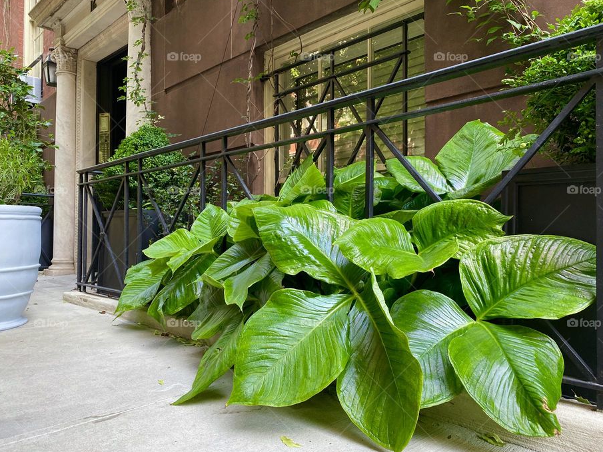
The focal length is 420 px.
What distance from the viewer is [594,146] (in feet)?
4.33

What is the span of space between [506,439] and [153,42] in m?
5.82

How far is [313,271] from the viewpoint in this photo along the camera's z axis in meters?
1.29

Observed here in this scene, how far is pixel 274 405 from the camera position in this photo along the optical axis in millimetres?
1042

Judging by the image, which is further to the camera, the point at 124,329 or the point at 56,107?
the point at 56,107

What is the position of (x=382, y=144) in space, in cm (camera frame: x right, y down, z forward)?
(67, -67, 351)

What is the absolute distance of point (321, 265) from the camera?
51.4 inches

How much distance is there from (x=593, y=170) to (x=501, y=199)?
28 centimetres

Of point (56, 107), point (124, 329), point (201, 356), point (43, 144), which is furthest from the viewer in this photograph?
point (56, 107)

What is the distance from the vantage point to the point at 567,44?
47.5 inches

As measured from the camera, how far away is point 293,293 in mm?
1251

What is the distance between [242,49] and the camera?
4.37 metres

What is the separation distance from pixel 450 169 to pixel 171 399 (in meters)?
1.36

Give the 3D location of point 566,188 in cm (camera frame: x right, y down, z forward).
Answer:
(77, -11, 122)

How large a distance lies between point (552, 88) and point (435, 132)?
5.23 ft

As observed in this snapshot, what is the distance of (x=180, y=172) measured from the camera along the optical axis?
14.0ft

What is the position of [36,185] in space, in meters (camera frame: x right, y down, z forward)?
(-4.20, -0.64, 6.75)

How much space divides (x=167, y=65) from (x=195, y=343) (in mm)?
4254

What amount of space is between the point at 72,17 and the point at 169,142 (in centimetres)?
363

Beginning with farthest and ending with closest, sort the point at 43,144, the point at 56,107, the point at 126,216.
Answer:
the point at 56,107
the point at 43,144
the point at 126,216

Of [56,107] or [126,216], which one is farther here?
[56,107]

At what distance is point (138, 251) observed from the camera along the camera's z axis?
301cm

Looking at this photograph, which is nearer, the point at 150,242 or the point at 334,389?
the point at 334,389
